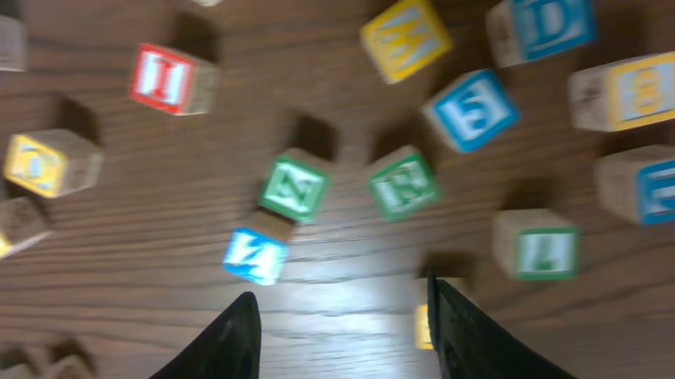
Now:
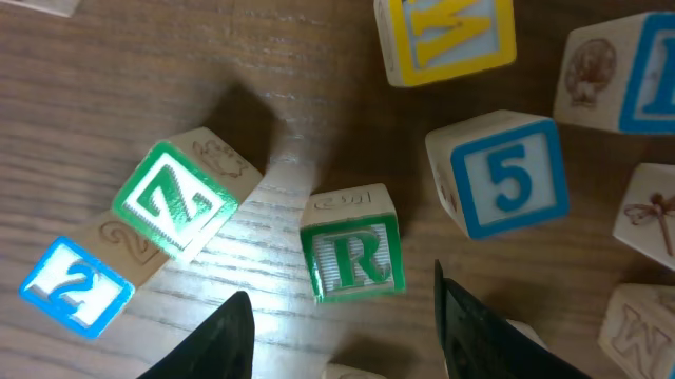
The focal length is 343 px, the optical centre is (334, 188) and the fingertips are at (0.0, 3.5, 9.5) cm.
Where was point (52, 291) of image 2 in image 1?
[241, 262]
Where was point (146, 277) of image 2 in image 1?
[289, 240]
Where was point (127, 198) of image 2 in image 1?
[265, 194]
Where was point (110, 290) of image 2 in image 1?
[274, 251]
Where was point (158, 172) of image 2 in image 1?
[280, 174]
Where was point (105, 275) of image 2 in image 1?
[269, 242]
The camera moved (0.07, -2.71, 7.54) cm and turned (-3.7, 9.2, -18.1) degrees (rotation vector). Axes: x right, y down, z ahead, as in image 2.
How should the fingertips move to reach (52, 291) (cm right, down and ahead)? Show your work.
In image 1: (241, 262)
Lens distortion: small
Corrected for the turn = (241, 262) rotated by (3.7, -9.2, 18.1) degrees = (164, 200)
Parallax in x = 164 − 52 = 112 px
Pixels from centre = 164 − 334 = -170 px
Depth = (focal length × move right − pixels from centre × move ahead) ÷ parallax = (343 × 0.07 − (-170) × 7.54) ÷ 112 = (24.01 − (-1281.8)) ÷ 112 = 1305.81 ÷ 112 = 11.7 cm
Right of the camera ≈ -9.8 cm
Down from the camera ≈ 3.5 cm
Offset = (right, down, depth) − fingertips = (-9.8, 3.5, 11.7) − (0.0, 3.5, 9.5) = (-9.8, 0.0, 2.2) cm
If I closed now, would that point be between the fingertips? no
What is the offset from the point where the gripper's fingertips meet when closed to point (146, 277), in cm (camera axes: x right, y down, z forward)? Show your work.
In image 1: (289, 240)
Lens distortion: small
Corrected for the turn = (289, 240) rotated by (3.7, -9.2, 18.1) degrees = (222, 194)
Parallax in y = 194 − 277 = -83 px
Pixels from centre = 194 − 188 = 6 px
Depth = (focal length × move down − pixels from centre × move ahead) ÷ parallax = (343 × (-2.71) − 6 × 7.54) ÷ (-83) = (-929.53 − 45.24) ÷ (-83) = -974.77 ÷ (-83) = 11.7 cm
Right of the camera = (x − centre x) × depth ÷ focal length = (146 − 334) × 11.7 ÷ 343 = -6.4 cm
Down from the camera = (y − centre y) × depth ÷ focal length = (277 − 188) × 11.7 ÷ 343 = 3.0 cm
Offset = (right, down, depth) − fingertips = (-6.4, 3.0, 11.7) − (0.0, 3.5, 9.5) = (-6.4, -0.5, 2.2) cm
If I closed now, would that point be between the fingertips? no
